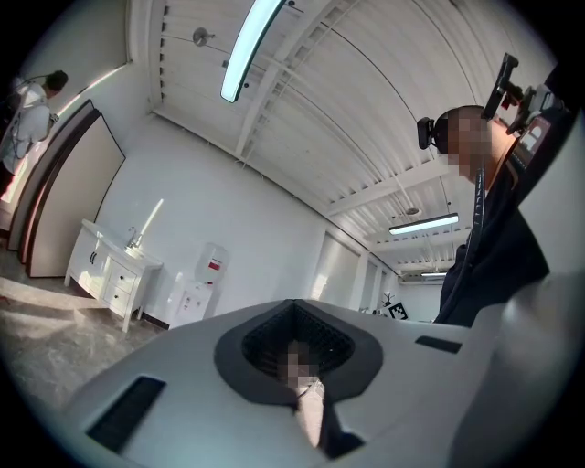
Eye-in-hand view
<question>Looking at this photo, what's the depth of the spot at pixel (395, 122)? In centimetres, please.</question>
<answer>Estimated at 102 cm.</answer>
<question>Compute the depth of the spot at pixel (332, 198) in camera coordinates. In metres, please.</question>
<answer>It's roughly 2.56 m from the lens.</answer>
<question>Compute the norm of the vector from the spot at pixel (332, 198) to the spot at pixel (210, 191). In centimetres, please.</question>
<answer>Around 211 cm.</answer>
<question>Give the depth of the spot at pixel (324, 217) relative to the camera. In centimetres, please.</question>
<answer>Close to 285 cm.</answer>
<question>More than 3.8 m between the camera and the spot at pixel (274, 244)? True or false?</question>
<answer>False.</answer>
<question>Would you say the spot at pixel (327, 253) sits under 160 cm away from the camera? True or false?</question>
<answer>False.</answer>
